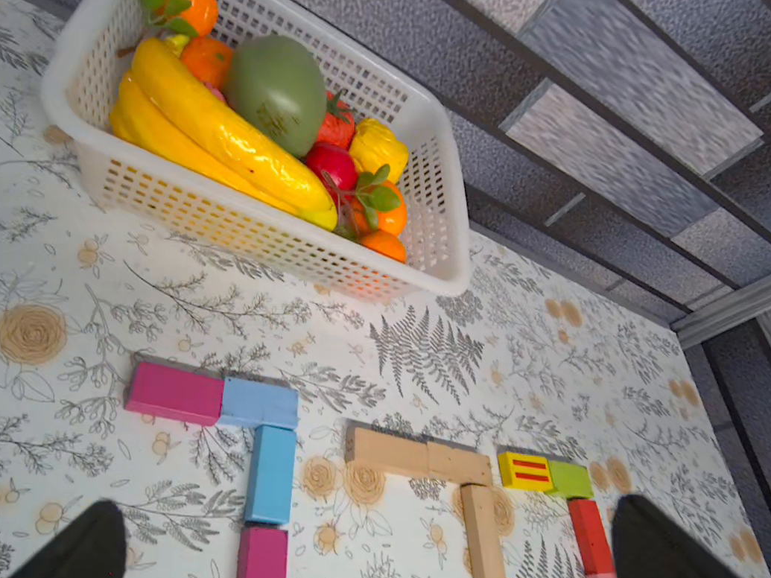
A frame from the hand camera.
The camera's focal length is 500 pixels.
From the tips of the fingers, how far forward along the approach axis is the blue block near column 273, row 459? around 0.190 m
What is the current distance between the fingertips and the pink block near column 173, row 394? around 0.282 m
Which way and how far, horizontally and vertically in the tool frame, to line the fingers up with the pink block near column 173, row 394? 0.128 m to the left, then 0.157 m down
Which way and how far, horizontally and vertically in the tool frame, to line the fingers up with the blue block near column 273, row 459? 0.063 m to the left, then 0.208 m down
